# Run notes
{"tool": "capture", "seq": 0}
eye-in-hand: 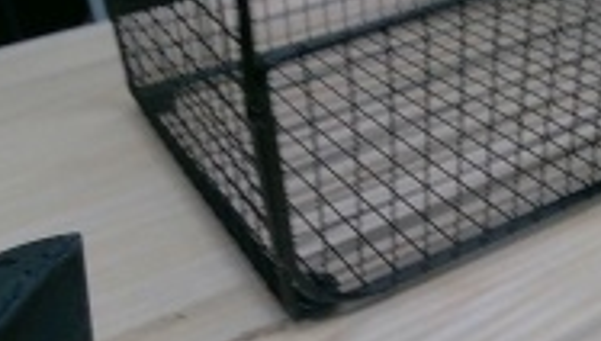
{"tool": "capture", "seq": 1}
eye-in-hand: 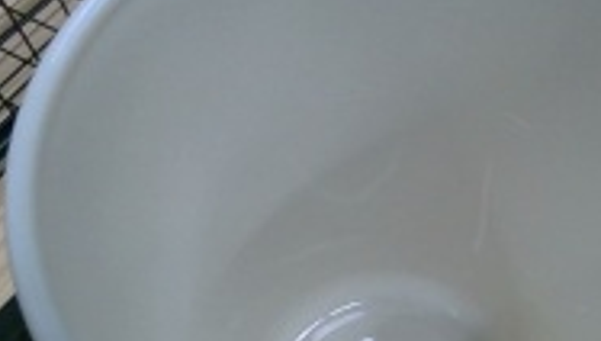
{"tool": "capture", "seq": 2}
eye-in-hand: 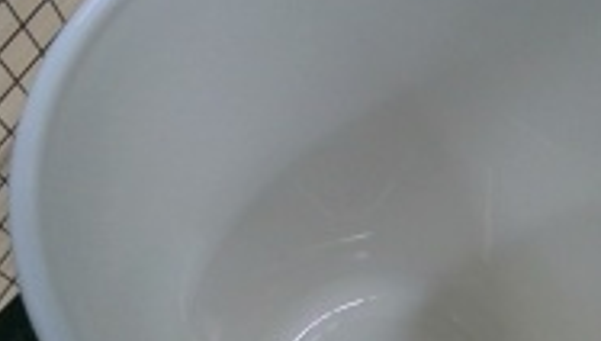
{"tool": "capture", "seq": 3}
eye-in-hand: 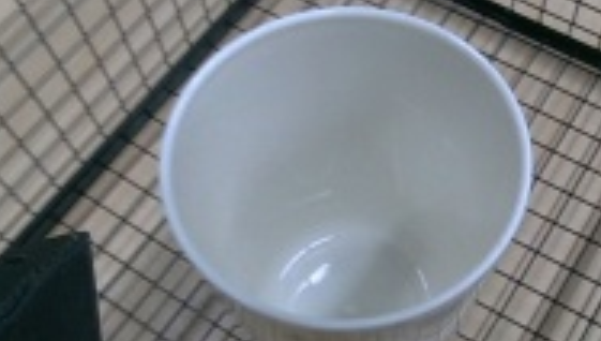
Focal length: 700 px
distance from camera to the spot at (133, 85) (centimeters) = 28.7
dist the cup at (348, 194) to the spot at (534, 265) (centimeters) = 7.2
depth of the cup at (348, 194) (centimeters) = 22.1
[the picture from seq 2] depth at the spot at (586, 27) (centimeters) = 7.0
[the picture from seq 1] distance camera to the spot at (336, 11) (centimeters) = 7.6
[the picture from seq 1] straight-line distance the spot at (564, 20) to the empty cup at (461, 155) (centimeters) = 2.5
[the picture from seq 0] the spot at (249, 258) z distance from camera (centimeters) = 27.1
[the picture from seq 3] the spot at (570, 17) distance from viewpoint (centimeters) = 28.9
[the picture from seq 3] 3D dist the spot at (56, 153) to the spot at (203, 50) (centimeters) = 7.1
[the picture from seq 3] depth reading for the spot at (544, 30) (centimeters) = 27.5
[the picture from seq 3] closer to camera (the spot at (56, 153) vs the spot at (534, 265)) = spot at (534, 265)
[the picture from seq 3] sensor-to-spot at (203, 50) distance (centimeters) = 29.1
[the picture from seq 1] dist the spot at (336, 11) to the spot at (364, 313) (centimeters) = 6.3
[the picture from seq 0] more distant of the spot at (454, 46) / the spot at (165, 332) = spot at (454, 46)
